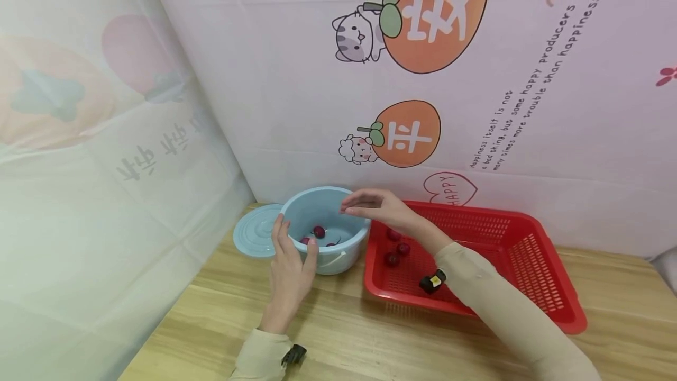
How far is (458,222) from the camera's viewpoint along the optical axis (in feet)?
2.041

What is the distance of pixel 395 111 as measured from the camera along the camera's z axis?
45.0cm

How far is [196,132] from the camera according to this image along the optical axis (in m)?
0.551

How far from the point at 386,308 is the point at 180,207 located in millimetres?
499

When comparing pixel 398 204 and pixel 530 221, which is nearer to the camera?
pixel 398 204

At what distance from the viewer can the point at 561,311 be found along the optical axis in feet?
1.389

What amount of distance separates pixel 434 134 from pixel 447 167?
9.2 cm

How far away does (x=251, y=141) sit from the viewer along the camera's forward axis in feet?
1.991

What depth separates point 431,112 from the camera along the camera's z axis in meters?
0.435

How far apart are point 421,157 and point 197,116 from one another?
0.483 meters

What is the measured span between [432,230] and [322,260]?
0.722ft

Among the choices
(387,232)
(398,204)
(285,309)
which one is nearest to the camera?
(285,309)

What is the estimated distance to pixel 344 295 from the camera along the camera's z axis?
1.787 ft

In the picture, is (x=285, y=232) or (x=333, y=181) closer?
(x=285, y=232)

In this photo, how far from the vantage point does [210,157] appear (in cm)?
60.3

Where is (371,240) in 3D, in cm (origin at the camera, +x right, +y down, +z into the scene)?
(8.3, 11.8, 53.1)

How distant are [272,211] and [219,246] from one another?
167 millimetres

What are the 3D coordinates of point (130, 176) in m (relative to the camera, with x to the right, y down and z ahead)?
(-0.349, -0.027, 0.436)

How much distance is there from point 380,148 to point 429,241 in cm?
22.1

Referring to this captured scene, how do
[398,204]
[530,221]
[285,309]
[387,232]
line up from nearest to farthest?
[285,309]
[398,204]
[530,221]
[387,232]

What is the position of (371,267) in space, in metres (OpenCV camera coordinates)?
(0.076, 0.166, 0.485)

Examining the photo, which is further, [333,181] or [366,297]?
[333,181]

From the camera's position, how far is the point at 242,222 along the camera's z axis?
0.709m
